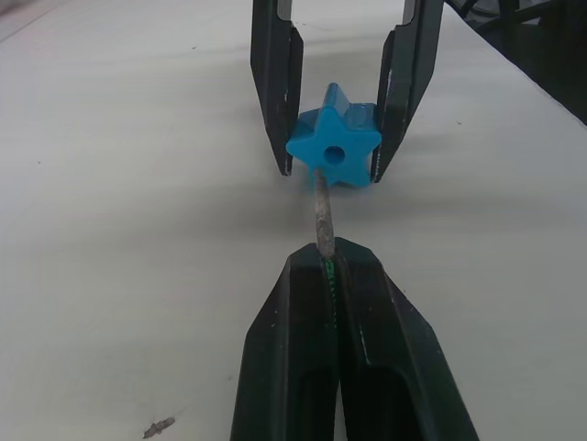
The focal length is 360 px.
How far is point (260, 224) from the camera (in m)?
0.127
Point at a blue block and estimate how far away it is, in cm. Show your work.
Location: (335, 137)
Endpoints: (323, 171), (359, 104)
Apparent size = √((359 - 323)² + (171 - 104)²) = 76 px
Actual size ≈ 2.8 cm
Depth = focal length × actual size / apparent size = 360 × 2.8 / 76 = 13.3 cm
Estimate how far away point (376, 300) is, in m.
0.068
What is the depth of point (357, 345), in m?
0.060
